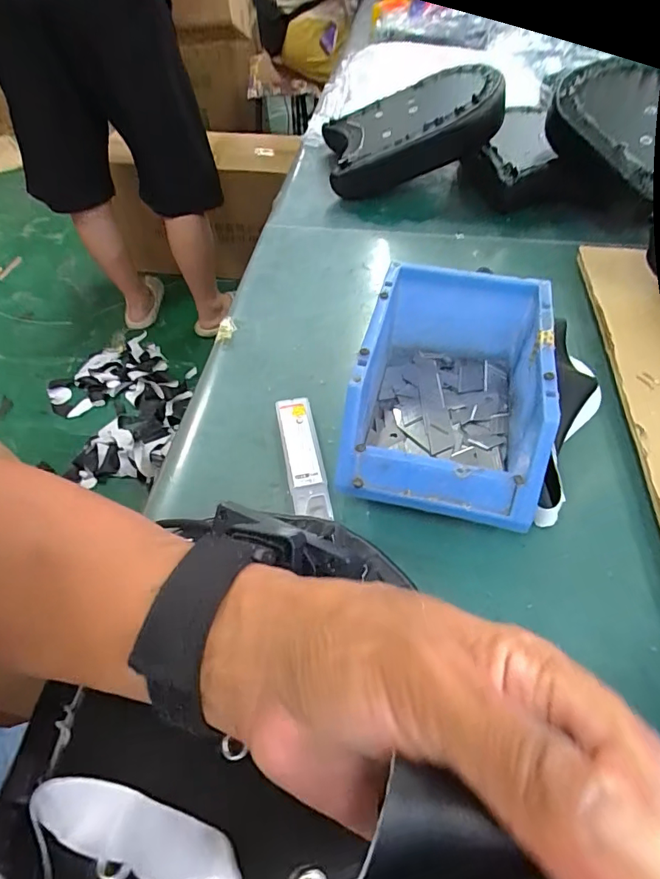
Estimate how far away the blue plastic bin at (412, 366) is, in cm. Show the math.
Edge pixels: (479, 271), (429, 513)
Actual size ≈ 16.7 cm
Size in pixels = sqrt((479 - 429)^2 + (513 - 271)^2) = 247 px
Focal length ≈ 480 px
Depth = focal length * actual size / size in pixels = 480 * 16.7 / 247 = 32.5 cm
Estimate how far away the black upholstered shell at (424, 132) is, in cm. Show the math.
Edge pixels: (331, 168), (505, 91)
Actual size ≈ 23.9 cm
Size in pixels = sqrt((505 - 331)^2 + (168 - 91)^2) = 190 px
Depth = focal length * actual size / size in pixels = 480 * 23.9 / 190 = 60.4 cm
